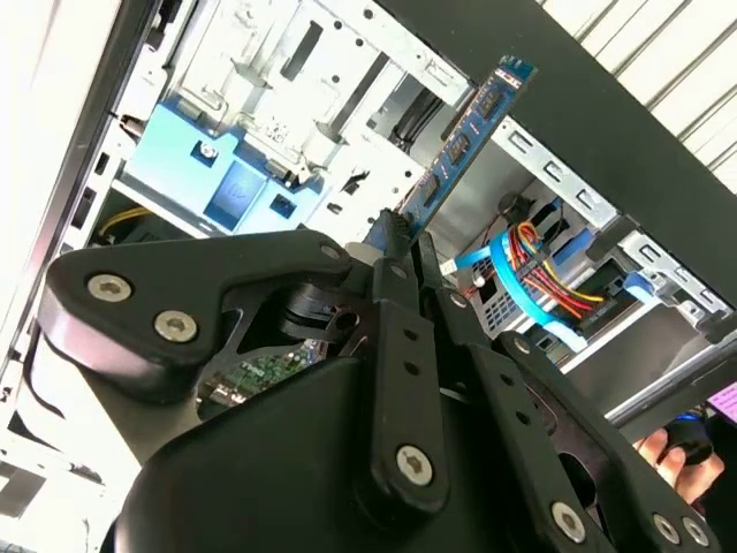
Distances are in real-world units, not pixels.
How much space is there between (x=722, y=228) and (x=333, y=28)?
0.668 ft

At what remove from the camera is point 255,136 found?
0.698 ft

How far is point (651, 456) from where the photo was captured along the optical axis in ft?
1.54

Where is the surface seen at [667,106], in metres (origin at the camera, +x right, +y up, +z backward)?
(0.139, 0.077, -0.209)

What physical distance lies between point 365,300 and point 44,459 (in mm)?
355

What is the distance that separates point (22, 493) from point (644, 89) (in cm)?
60.2

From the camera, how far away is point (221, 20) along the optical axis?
0.19 meters

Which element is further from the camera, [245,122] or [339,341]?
[245,122]

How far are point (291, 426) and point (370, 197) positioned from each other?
16.7 centimetres

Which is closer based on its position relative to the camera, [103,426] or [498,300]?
[103,426]

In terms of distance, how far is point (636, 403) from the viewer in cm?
30.1

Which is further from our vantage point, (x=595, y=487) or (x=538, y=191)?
(x=538, y=191)

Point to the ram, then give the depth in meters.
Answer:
(463, 136), 0.148 meters

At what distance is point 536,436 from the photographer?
0.08 metres

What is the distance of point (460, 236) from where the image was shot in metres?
0.41

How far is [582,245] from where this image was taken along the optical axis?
0.28 metres

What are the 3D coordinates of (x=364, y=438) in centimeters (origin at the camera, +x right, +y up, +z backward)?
(0.0, -2.5, -6.9)

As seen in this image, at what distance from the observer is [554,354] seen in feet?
0.92
